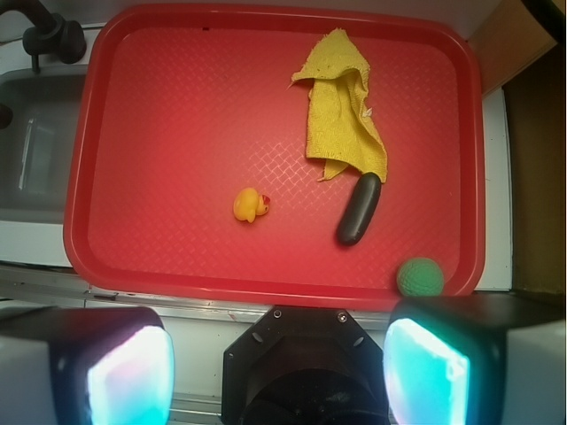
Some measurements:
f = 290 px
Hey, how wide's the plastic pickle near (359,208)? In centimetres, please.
approximately 2.6 centimetres
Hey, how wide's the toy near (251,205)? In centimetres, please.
approximately 3.3 centimetres
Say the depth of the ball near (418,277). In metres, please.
approximately 0.258 metres
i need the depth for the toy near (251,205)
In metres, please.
approximately 0.266 metres
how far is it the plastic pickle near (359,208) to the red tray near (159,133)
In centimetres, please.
approximately 21.3 centimetres
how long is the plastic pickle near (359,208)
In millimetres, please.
approximately 72 millimetres
